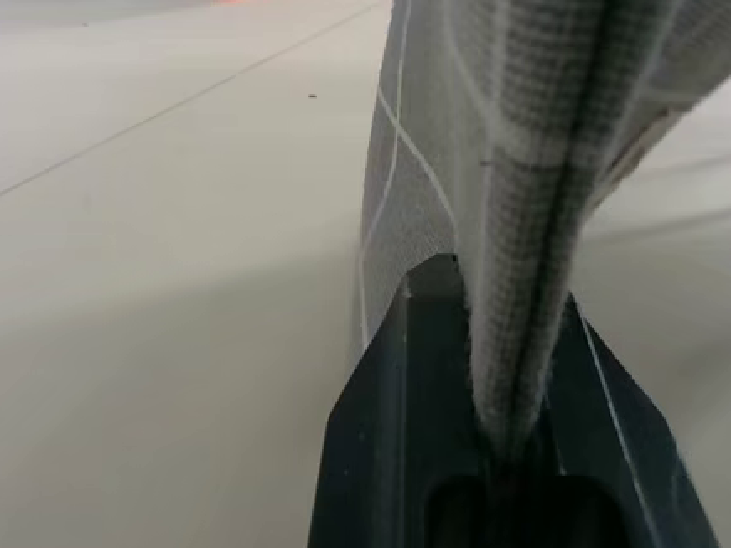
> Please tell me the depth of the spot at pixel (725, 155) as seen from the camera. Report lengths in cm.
27.5 centimeters.
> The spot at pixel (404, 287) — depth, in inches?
3.0 inches.
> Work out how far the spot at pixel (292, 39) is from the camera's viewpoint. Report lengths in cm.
42.7 centimeters.
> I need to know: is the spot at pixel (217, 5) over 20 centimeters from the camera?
Yes.
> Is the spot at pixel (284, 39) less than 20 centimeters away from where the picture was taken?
No.
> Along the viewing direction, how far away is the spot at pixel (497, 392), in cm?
6.2 centimeters.
